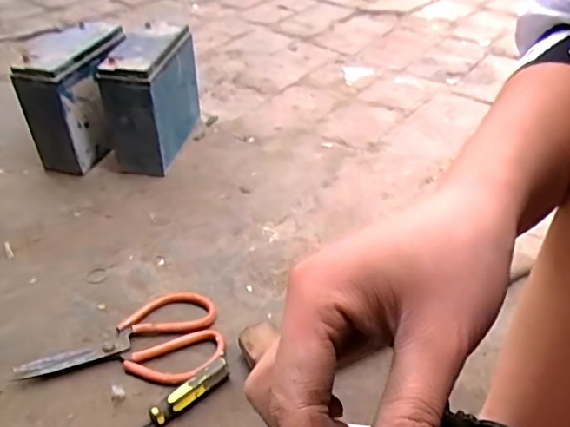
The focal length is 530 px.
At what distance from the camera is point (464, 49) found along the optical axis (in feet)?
3.787

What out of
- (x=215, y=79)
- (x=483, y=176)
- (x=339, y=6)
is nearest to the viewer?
(x=483, y=176)

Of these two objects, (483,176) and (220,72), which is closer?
(483,176)

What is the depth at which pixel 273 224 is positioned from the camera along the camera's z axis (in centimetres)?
70.3

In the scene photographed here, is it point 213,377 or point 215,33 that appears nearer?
point 213,377

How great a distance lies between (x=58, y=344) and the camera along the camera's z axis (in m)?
0.549

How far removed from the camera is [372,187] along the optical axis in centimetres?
75.6

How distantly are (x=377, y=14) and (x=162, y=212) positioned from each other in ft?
2.787

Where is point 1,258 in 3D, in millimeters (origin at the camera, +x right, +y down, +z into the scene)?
(-355, 56, 660)

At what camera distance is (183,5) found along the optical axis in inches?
54.51

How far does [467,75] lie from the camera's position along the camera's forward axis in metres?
1.043

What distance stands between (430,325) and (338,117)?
743 mm

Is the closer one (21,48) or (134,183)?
(134,183)

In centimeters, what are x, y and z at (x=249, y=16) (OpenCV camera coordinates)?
(-8.7, -48.7, 129.8)

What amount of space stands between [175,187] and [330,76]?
1.431 ft

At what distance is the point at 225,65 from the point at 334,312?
967 mm

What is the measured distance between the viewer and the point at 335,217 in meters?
0.710

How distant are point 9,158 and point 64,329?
40.0 centimetres

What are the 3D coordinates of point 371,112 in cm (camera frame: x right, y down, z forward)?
(15.0, -17.5, 91.2)

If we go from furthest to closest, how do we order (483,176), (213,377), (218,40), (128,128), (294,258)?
(218,40) → (128,128) → (294,258) → (213,377) → (483,176)

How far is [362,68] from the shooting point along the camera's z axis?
1.071 m

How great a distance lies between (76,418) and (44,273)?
0.698 feet

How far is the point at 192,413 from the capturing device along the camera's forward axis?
492mm
